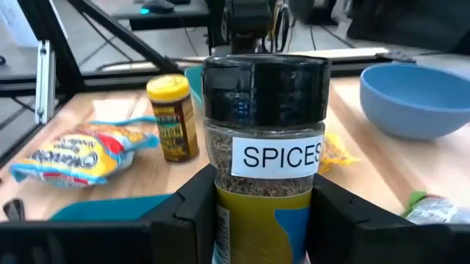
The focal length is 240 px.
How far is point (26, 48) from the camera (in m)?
3.003
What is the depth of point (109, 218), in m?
0.196
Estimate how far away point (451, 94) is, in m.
0.349
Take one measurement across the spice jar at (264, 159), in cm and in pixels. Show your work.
Physical span: about 3.5 cm
Endpoints: (209, 159), (319, 159)
Span in the image = 319 - 209 = 110 px
